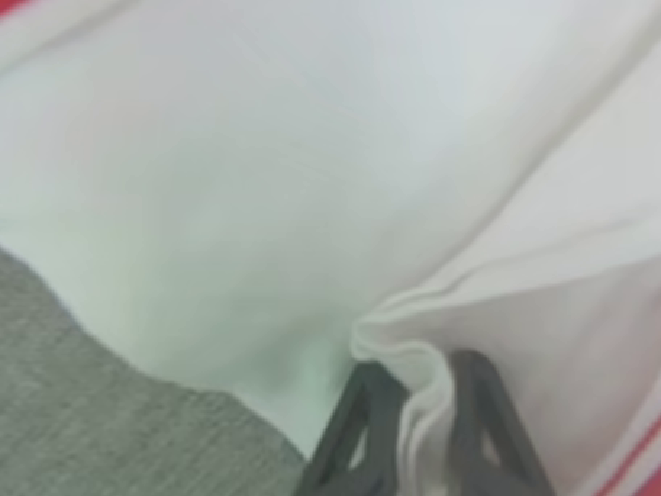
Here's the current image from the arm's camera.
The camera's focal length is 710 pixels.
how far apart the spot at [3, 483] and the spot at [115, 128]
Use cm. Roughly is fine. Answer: 5 centimetres
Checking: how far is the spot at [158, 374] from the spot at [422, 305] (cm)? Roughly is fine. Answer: 4 centimetres
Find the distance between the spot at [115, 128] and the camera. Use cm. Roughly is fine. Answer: 11 centimetres
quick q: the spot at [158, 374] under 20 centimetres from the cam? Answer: Yep
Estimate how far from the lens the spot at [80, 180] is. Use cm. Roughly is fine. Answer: 11 centimetres
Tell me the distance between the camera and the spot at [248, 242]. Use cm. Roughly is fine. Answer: 11 centimetres
